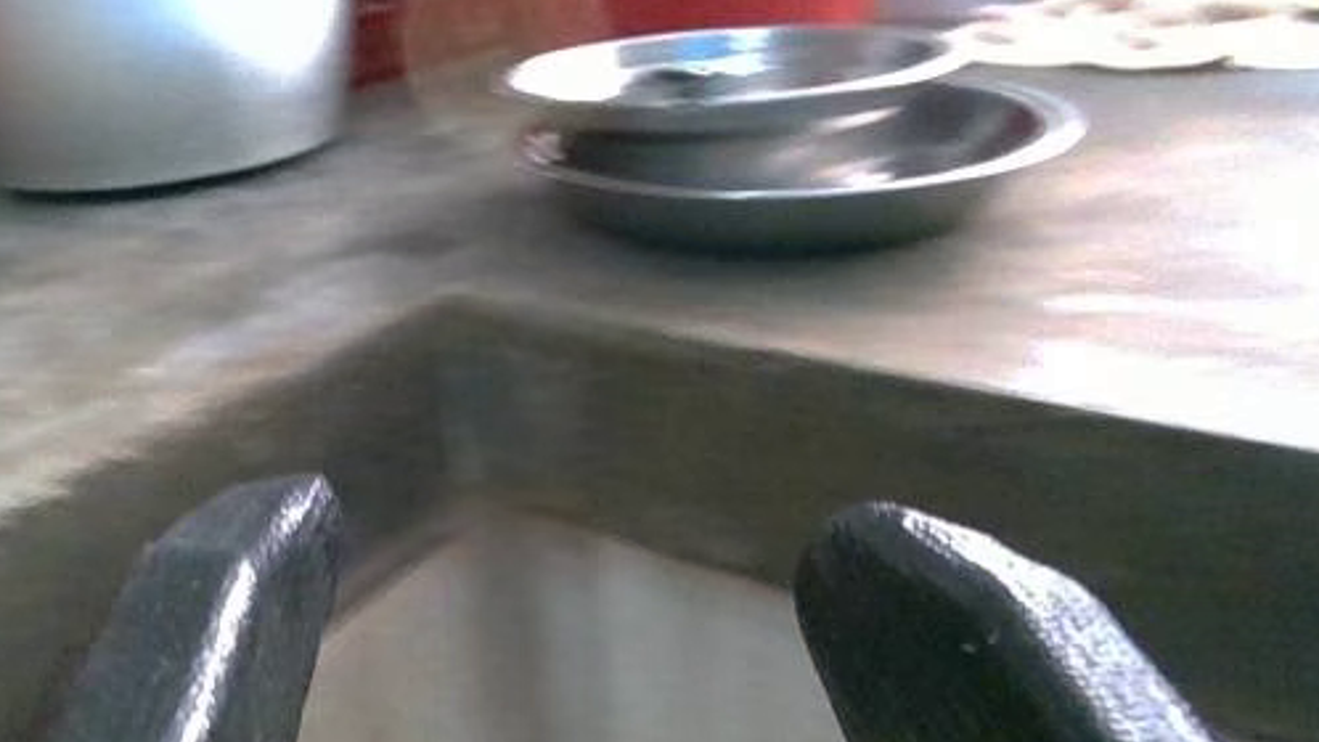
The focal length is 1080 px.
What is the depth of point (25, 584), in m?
0.249
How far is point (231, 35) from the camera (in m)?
0.472
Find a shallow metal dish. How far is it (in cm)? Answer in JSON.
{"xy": [660, 80], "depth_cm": 44.3}
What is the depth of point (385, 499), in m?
0.347
